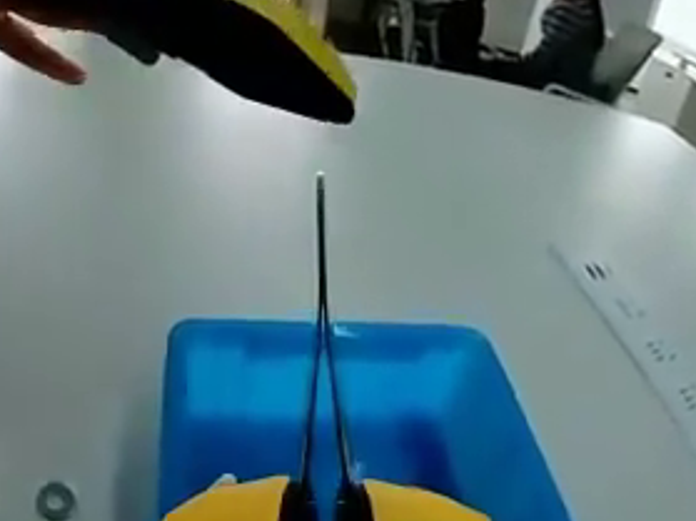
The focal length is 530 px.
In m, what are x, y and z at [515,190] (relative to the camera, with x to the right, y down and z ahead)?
(0.149, -0.062, 0.452)

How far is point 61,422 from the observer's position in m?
0.184

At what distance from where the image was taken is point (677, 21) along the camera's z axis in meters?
3.753

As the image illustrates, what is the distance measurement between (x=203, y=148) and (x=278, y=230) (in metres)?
0.119

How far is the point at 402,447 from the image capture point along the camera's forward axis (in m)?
0.213

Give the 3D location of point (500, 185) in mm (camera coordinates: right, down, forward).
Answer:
(136, -66, 453)

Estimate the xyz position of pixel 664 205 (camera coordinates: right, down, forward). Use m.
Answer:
(0.363, -0.060, 0.523)

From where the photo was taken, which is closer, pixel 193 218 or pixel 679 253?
pixel 193 218

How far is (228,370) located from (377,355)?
0.187ft

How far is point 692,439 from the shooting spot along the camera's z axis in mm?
244

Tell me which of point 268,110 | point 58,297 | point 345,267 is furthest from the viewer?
point 268,110

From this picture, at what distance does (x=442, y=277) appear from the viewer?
323 millimetres

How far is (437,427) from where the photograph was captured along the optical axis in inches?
8.54

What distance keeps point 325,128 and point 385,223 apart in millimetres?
156

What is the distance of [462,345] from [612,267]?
24.0 centimetres

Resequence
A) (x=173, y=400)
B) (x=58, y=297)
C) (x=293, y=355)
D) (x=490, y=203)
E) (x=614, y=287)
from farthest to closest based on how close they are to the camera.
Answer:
(x=490, y=203), (x=614, y=287), (x=58, y=297), (x=293, y=355), (x=173, y=400)

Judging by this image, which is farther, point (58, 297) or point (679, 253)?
point (679, 253)

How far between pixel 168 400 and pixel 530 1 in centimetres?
471.7

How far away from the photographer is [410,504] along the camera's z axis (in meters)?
0.095

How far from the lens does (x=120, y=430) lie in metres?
0.190

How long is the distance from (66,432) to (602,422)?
0.256 m

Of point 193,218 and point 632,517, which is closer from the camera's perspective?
point 632,517

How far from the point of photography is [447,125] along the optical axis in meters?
0.551
